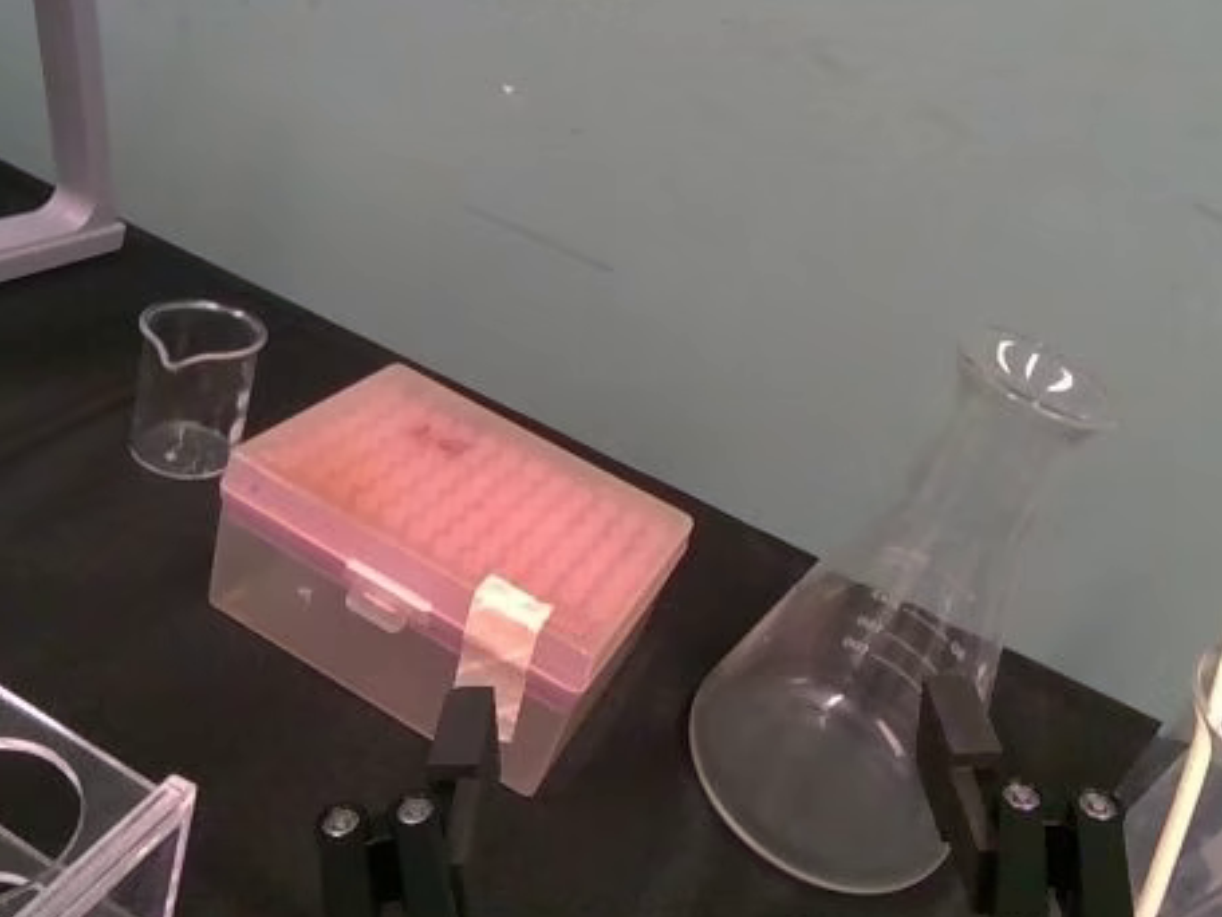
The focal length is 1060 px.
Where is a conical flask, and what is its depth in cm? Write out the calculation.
Pixel: (805, 719)
Edges: (785, 867), (989, 331)
Span in pixels = √((989 - 785)² + (867 - 331)²) = 574 px
Real span ≈ 15.7 cm
Depth = focal length × real span / span in pixels = 1060 × 15.7 / 574 = 29.0 cm
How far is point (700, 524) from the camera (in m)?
0.429
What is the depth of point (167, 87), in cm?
78.3
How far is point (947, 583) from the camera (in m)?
0.271
